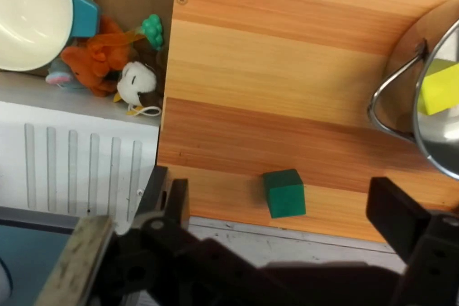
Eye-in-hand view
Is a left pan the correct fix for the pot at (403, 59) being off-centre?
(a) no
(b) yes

(a) no

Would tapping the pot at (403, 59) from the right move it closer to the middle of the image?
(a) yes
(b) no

(a) yes

